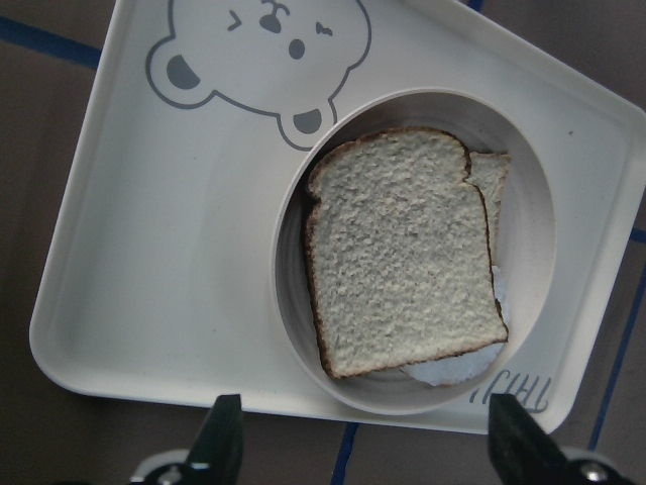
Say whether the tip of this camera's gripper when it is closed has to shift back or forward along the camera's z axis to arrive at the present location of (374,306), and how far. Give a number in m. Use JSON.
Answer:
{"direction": "forward", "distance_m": 0.101}

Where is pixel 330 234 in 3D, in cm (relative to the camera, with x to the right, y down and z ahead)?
(0.3, -0.5, 24.9)

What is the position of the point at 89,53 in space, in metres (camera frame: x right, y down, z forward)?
(-0.114, -0.092, 0.224)

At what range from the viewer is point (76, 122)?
22.6cm

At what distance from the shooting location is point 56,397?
0.242 m

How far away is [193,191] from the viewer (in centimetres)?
25.1

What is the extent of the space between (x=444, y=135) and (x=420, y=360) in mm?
127

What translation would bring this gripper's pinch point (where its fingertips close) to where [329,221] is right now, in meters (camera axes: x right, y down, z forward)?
(-0.010, -0.069, 0.088)

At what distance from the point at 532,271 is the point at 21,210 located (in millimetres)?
303

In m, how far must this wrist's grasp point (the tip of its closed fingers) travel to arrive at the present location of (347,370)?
0.104

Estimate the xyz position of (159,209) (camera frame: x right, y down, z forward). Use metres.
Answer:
(-0.087, -0.018, 0.246)

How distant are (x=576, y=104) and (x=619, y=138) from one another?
2.11 inches

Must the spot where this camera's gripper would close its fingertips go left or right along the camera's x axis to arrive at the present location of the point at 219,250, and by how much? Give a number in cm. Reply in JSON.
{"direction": "left", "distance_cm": 7.1}

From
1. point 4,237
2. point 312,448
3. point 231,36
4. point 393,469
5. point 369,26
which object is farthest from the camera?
point 393,469

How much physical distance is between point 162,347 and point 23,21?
171 mm

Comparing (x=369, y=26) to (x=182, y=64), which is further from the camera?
(x=369, y=26)

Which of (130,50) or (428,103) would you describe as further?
(428,103)

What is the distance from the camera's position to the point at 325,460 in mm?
310

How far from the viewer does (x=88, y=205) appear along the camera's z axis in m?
0.233

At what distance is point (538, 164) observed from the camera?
11.49 inches

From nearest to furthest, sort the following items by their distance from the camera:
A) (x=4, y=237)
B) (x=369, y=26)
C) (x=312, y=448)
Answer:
(x=4, y=237), (x=369, y=26), (x=312, y=448)

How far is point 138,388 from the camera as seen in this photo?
0.250 metres

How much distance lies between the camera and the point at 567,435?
0.397m

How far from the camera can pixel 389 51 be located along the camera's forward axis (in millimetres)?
281

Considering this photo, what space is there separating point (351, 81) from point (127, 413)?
0.227 m

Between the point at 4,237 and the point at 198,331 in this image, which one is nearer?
the point at 4,237

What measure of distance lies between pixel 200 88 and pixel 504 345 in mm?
256
